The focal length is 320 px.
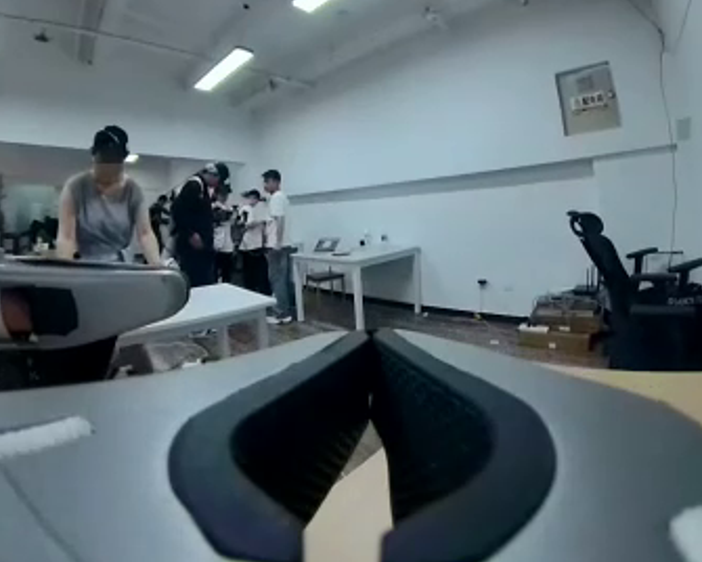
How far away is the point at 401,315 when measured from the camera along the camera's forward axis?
10.866ft

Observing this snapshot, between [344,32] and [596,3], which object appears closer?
[596,3]

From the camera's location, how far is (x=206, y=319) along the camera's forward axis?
1282 millimetres

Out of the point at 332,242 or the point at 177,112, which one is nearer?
the point at 332,242

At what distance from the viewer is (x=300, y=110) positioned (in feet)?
12.81

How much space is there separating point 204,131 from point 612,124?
504.9 cm

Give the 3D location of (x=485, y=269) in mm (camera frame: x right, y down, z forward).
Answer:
(1215, -63, 2791)

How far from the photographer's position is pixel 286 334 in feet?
9.91

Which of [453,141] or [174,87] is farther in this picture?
[174,87]

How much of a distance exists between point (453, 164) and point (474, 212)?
488 mm

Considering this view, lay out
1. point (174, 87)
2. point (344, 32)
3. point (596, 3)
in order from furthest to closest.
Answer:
point (174, 87)
point (344, 32)
point (596, 3)

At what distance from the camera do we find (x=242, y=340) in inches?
113.15

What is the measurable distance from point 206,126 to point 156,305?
16.855ft

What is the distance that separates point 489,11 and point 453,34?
1.327ft

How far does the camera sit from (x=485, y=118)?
7.594 ft

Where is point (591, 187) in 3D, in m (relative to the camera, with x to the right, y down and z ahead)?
(1.849, -0.598, 1.971)

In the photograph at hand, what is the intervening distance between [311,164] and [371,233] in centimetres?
130.8

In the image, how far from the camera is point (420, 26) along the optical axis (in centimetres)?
229.4

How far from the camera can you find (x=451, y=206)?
285.5 cm

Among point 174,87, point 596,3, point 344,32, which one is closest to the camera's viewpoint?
point 596,3

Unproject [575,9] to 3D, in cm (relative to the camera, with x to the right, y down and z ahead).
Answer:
(178.5, -197.5, 149.2)

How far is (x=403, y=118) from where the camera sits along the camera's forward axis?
2862mm

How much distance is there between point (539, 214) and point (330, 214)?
2541 millimetres
